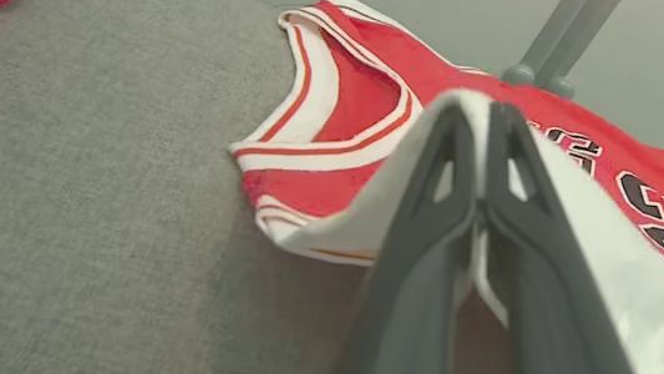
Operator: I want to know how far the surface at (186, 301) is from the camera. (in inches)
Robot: 8.1 in
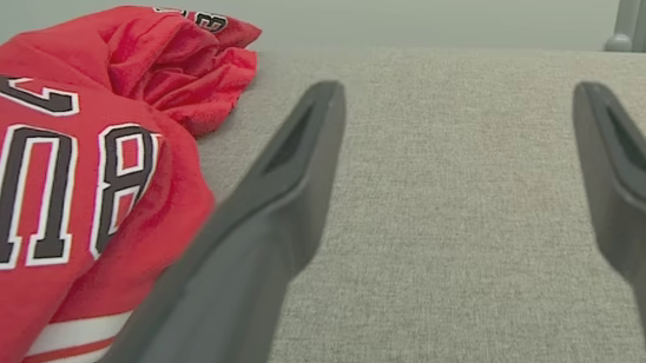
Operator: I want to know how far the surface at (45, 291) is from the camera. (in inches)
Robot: 8.6 in
